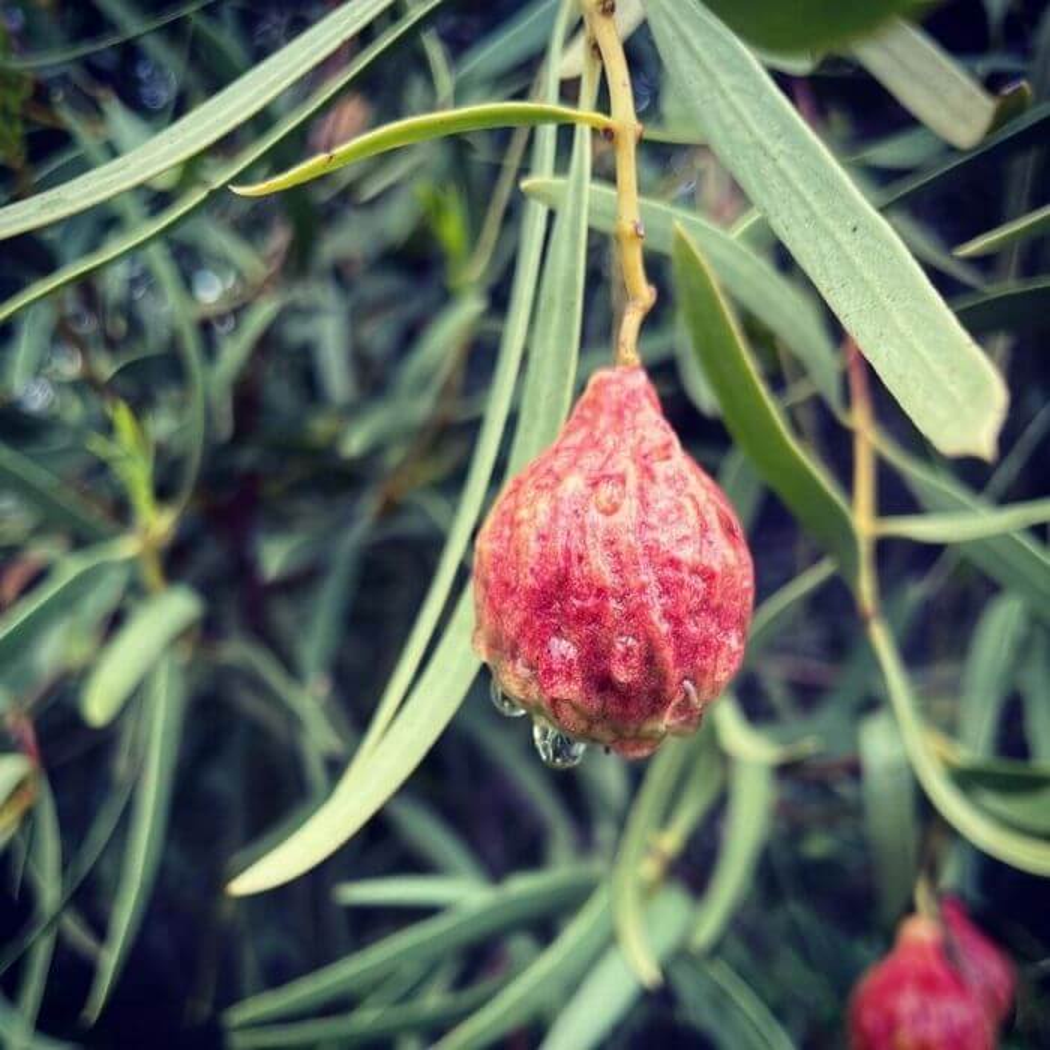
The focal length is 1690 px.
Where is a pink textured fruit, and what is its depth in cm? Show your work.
Position in the image: (612, 576)
Edge pixels: (612, 369), (612, 747)
Apparent size = 747 - 369 = 378 px
Actual size: about 2.7 cm
Distance from the camera = focal length * actual size / apparent size = 1690 * 2.7 / 378 = 12.1 cm
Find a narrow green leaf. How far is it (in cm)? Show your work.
Position in the image: (425, 135)
Edge pixels: (233, 186), (608, 117)
Apparent size = sqrt((608 - 233)^2 + (186 - 117)^2) = 381 px
Actual size: about 2.6 cm
Distance from the camera = focal length * actual size / apparent size = 1690 * 2.6 / 381 = 11.5 cm
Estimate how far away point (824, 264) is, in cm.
11.1
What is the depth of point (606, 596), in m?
0.120
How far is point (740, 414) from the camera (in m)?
0.135
